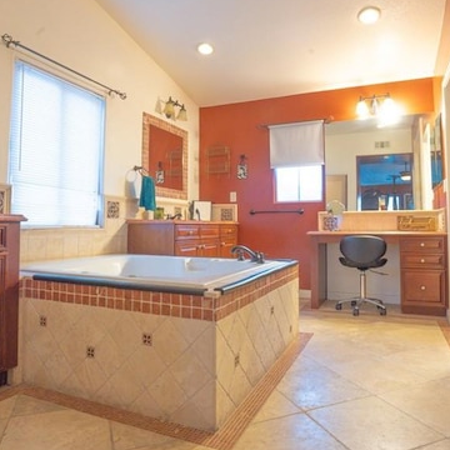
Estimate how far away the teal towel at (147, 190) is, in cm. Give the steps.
Edges: (147, 175), (147, 210)
True span ~ 34.8 cm
Span in the image = 210 - 175 = 35 px
Focal length ~ 350 px
Distance = focal length * true span / span in the image = 350 * 34.8 / 35 = 348.0 cm
